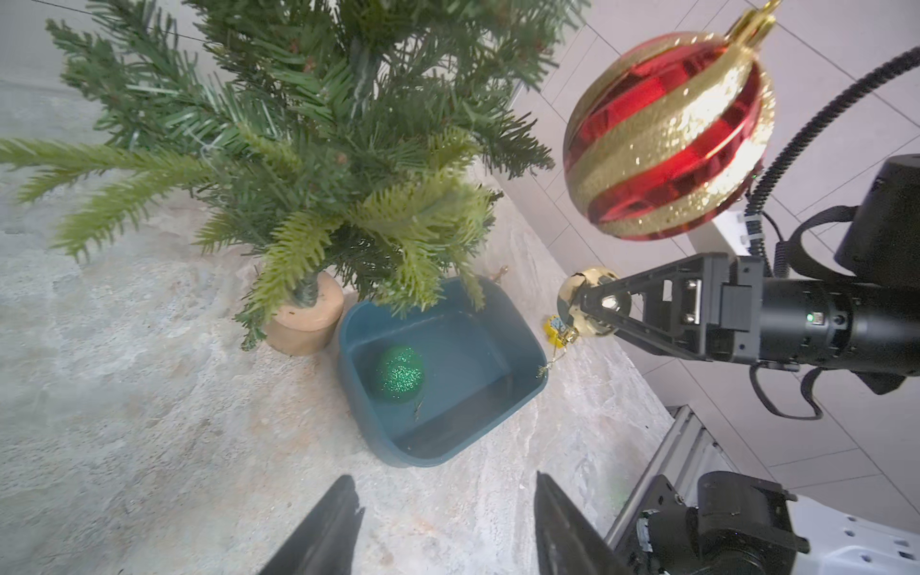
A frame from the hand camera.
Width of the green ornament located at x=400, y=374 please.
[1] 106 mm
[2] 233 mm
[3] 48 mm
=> [3] 48 mm
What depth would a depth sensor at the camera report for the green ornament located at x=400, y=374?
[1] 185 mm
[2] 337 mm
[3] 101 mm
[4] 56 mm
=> [2] 337 mm
